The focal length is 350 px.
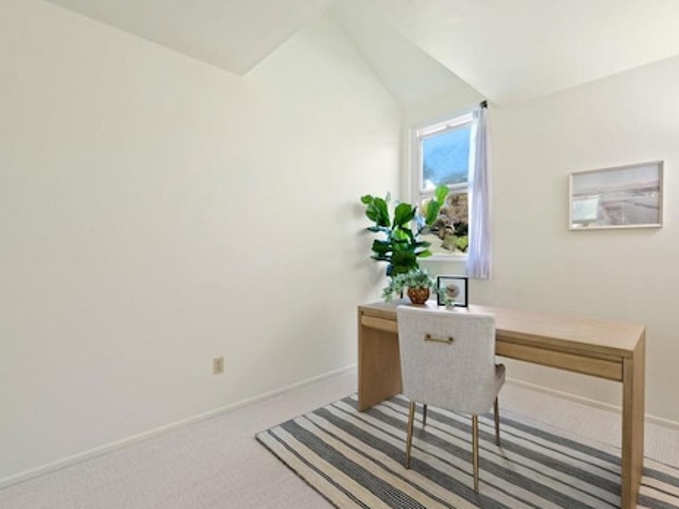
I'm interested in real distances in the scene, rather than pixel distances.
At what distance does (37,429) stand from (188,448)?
0.70 meters

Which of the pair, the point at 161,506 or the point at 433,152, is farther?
the point at 433,152

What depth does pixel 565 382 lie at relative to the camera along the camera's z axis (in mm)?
2476

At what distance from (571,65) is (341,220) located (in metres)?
1.97

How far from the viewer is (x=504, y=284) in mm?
2799

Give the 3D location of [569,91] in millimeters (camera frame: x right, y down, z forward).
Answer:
(1654, -1167, 2427)

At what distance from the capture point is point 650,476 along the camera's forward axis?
1.62 m

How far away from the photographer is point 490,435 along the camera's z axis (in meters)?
2.02

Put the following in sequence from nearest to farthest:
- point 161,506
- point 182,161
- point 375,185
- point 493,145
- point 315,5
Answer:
point 161,506
point 315,5
point 182,161
point 493,145
point 375,185

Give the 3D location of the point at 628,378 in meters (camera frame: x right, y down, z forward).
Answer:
(1.11, 0.47, 1.28)

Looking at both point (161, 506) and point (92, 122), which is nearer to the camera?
point (161, 506)

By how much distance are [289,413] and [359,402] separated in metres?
0.48

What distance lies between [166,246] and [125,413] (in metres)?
0.97

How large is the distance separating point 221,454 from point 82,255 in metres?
1.29

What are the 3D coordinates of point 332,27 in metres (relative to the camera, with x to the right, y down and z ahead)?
(-0.04, -1.96, 3.07)

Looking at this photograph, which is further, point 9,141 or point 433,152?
point 433,152

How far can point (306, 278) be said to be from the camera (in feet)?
9.50

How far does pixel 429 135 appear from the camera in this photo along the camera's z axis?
347 centimetres

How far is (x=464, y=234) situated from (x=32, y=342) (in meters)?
3.02

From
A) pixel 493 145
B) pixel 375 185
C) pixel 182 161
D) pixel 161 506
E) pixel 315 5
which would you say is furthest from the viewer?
pixel 375 185

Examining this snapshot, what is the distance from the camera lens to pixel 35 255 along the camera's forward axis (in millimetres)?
1812

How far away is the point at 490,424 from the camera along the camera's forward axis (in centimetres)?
214

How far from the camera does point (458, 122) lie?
319 cm
